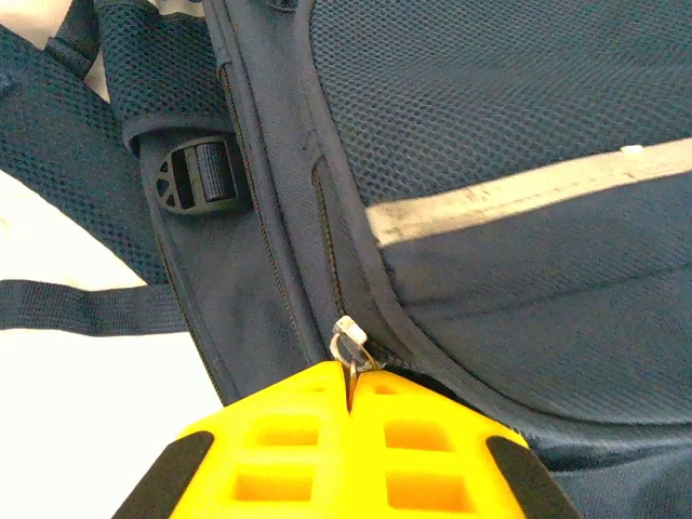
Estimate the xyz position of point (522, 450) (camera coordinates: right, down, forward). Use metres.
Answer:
(0.026, 0.028, 0.060)

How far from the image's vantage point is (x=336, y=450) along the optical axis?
0.199 feet

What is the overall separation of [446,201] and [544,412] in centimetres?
4.6

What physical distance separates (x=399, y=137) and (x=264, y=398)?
0.198ft

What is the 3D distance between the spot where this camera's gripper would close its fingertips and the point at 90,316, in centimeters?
16.7

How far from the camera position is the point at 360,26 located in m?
0.111

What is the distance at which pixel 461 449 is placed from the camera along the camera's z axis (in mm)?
61

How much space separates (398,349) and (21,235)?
0.689ft

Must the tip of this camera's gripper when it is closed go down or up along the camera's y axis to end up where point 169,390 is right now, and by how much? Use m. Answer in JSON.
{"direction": "down", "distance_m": 0.036}

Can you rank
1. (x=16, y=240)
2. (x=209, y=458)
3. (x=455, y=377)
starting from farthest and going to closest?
(x=16, y=240)
(x=455, y=377)
(x=209, y=458)

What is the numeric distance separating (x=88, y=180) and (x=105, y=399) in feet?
0.359

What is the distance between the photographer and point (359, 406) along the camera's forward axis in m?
0.073

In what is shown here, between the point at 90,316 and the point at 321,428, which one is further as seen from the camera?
the point at 90,316

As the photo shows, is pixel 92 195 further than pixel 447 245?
Yes

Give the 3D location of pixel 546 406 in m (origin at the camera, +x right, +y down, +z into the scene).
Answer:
(0.039, 0.028, 0.080)

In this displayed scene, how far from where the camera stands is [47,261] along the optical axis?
20.6 centimetres

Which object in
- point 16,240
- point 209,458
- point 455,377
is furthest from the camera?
point 16,240

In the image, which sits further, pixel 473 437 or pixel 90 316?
pixel 90 316

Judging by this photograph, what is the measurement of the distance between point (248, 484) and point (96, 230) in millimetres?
192

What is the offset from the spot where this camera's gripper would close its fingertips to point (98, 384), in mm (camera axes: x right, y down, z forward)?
(-119, 31, 106)

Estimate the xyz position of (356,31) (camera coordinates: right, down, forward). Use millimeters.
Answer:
(3, -59, 110)

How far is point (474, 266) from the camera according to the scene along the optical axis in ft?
0.279

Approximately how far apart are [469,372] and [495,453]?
0.024m

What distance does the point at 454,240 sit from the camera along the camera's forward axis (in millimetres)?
86

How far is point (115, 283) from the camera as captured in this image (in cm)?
21.1

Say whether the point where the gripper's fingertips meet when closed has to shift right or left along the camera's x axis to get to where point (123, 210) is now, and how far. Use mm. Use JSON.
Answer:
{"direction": "left", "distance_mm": 114}

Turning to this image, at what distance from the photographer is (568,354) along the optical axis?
8.3 centimetres
